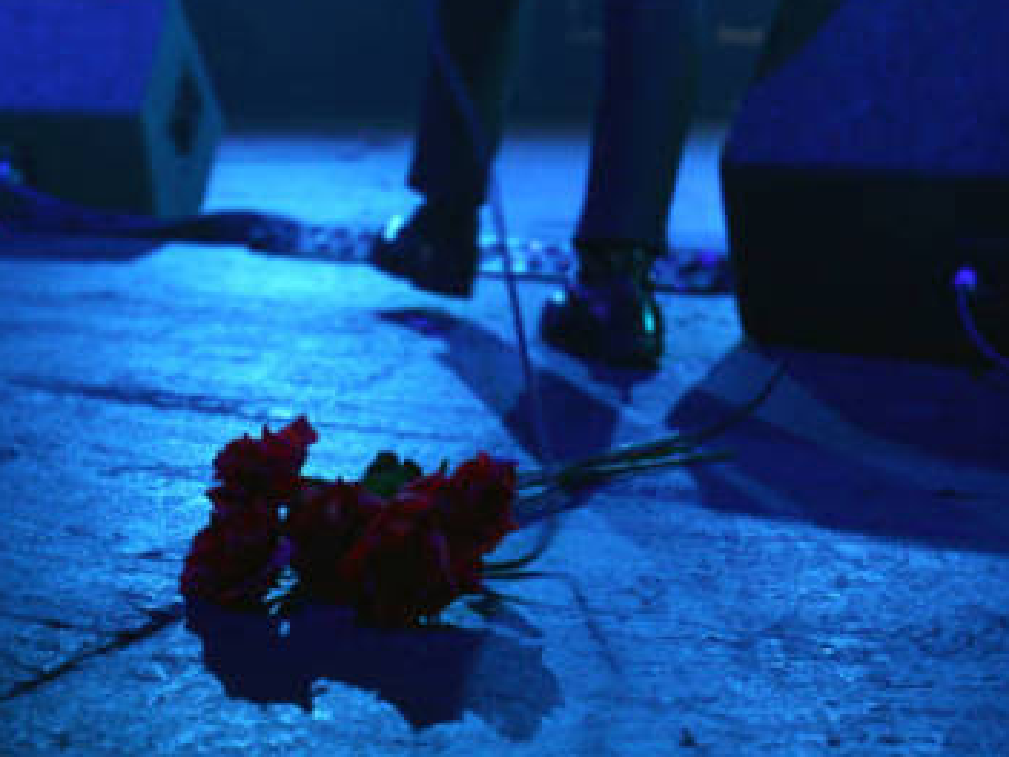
Operator: Would you mind estimating how wide the red rose located at (408, 563) is?
Robot: 8 centimeters
Operator: In this image, which is closer: the stage monitor speaker located at (32, 96) or the red rose located at (408, 563)?
Robot: the red rose
Operator: how far is the stage monitor speaker located at (32, 96) from the black shoe located at (609, 311) in real life
Robot: 149 centimeters
Operator: For this photo, is the black shoe located at (609, 311) or the bouquet of roses closer to the camera?
Robot: the bouquet of roses
Operator: What is the distance between the red rose located at (408, 563) and the bouquet of roses located at (382, 526), measured point to point?
Robot: 3 centimeters
